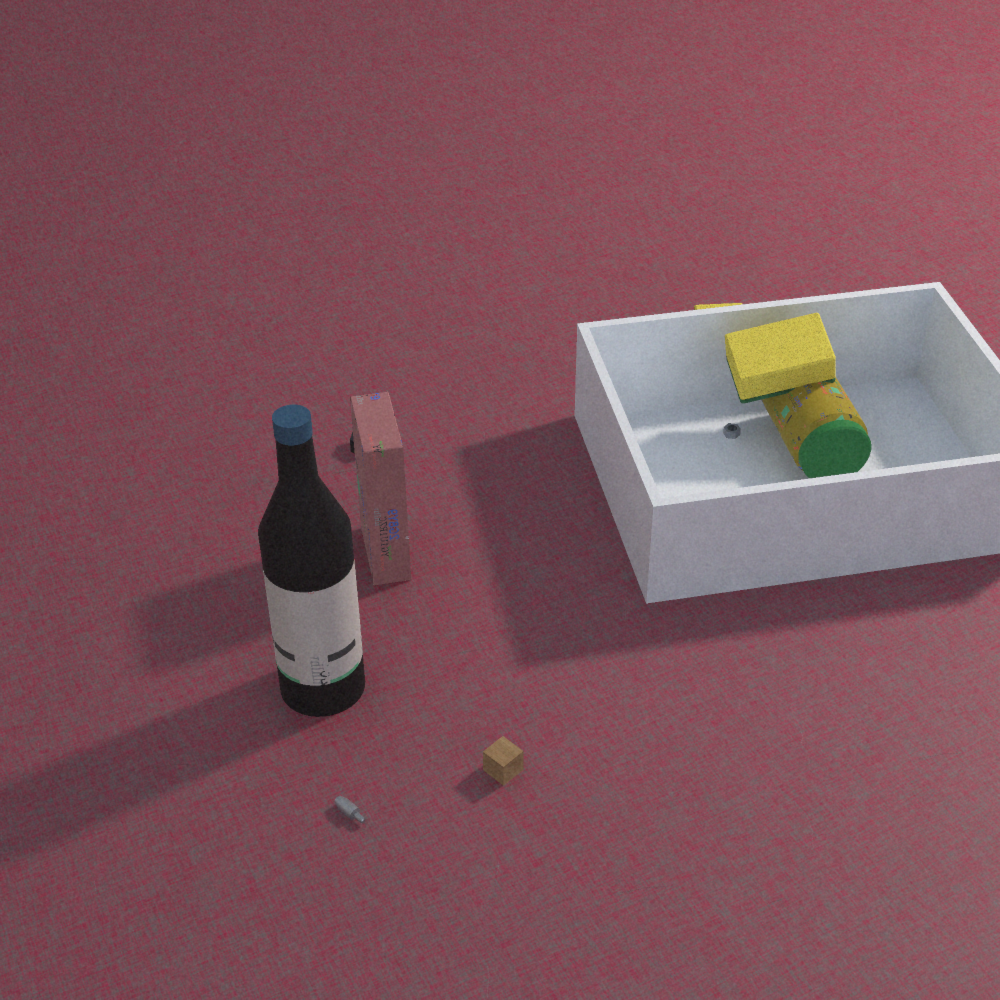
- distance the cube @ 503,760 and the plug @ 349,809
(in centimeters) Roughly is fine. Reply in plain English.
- Roughly 13 centimeters.
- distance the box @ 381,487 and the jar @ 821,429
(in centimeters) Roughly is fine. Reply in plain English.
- Roughly 45 centimeters.
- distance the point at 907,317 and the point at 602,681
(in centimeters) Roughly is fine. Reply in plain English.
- Roughly 58 centimeters.
